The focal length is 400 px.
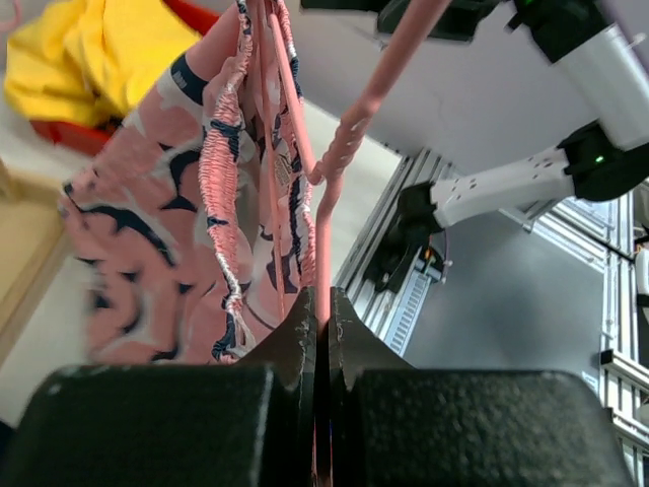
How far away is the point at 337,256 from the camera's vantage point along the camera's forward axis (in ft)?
2.329

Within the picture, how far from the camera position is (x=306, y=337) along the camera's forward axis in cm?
9.4

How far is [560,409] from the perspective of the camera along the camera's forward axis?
31 millimetres

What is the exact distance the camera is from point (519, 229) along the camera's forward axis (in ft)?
2.899

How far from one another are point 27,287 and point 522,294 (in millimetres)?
826

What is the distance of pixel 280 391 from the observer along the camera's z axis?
0.135 feet

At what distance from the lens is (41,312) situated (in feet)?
1.718

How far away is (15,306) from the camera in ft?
1.579

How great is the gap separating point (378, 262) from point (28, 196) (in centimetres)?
56.0

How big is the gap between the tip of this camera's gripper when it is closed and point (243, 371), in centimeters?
11.5

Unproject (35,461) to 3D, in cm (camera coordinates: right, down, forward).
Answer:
(-2.2, 1.6, 3.0)

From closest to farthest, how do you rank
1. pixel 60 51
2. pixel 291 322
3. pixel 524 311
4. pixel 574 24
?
1. pixel 291 322
2. pixel 574 24
3. pixel 60 51
4. pixel 524 311

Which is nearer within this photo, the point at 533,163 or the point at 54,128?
the point at 533,163

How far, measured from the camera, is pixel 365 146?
89.2cm

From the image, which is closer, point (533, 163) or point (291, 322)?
point (291, 322)

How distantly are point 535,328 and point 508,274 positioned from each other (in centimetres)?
11.6

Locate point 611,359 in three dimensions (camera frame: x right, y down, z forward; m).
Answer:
(0.549, 0.218, 0.744)

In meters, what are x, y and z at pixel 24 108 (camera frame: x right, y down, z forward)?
(-0.433, -0.198, 0.567)

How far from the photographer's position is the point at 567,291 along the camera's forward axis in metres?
0.827

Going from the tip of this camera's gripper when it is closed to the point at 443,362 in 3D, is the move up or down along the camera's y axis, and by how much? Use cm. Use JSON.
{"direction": "down", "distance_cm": 17.8}

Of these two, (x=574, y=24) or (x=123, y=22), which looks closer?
(x=574, y=24)

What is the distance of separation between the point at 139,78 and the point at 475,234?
0.677m

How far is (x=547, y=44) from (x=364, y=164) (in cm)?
48.7

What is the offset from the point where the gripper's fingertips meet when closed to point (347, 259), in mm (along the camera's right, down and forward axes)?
(41, 7, 562)

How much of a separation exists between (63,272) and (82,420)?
634 millimetres

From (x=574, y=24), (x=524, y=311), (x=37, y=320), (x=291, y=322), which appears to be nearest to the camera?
(x=291, y=322)

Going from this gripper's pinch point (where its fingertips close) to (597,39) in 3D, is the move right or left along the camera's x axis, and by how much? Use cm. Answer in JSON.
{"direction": "right", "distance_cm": 26.2}
